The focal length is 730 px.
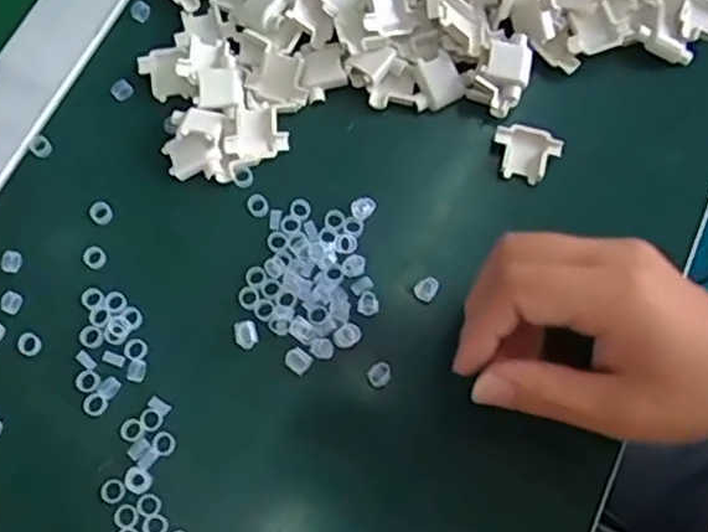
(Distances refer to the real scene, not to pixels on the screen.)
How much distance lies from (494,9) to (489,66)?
39 millimetres

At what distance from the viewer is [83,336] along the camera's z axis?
12.32 inches

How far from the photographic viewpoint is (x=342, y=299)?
324 millimetres

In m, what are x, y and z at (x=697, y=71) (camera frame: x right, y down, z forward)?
(0.168, -0.096, 0.372)

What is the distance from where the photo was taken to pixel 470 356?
27.6 cm

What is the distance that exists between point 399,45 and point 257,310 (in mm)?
145

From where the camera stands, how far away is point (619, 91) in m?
0.36

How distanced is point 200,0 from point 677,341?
268 millimetres

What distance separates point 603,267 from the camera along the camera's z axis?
0.27 m

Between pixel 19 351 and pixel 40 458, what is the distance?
47mm

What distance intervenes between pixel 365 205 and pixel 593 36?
0.14 metres

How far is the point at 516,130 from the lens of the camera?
13.79 inches

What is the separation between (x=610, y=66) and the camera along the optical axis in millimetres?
365

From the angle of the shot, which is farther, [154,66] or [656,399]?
[154,66]

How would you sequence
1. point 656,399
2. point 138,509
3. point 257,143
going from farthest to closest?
point 257,143 > point 138,509 > point 656,399

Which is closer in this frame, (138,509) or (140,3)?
(138,509)

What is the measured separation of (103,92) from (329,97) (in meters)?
0.11

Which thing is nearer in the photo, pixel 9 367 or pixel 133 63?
pixel 9 367

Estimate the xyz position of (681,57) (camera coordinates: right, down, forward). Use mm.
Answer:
(159, -102, 369)

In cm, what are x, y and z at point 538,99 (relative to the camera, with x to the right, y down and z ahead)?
(8.7, -7.9, 35.4)

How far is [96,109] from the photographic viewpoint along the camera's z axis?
0.35 metres

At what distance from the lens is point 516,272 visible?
0.26m

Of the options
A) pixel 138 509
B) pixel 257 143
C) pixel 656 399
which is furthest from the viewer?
pixel 257 143
